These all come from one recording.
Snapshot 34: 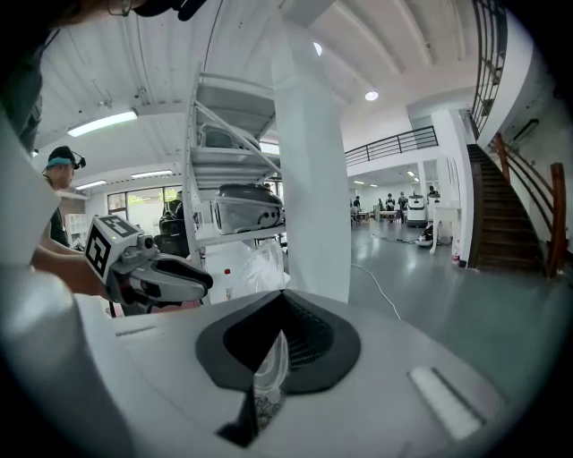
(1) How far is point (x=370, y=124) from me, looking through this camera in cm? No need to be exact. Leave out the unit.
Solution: 461
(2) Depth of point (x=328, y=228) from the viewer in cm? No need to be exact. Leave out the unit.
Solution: 56
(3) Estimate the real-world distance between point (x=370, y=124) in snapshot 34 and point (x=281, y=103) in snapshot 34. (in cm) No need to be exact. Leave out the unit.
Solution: 671
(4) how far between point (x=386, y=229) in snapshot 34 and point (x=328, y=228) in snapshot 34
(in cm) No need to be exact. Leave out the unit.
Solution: 443
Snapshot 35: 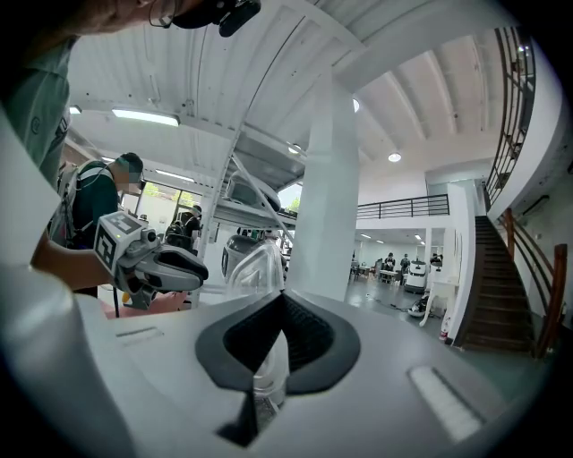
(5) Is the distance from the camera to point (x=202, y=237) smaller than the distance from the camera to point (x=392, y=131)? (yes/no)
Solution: Yes
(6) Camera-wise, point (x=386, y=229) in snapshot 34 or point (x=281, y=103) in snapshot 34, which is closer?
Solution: point (x=281, y=103) in snapshot 34
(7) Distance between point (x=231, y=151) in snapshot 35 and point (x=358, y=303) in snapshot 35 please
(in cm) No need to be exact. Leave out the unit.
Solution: 319
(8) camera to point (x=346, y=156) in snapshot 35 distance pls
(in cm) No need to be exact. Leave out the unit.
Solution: 68
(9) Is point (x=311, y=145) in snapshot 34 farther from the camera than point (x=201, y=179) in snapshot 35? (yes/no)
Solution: No
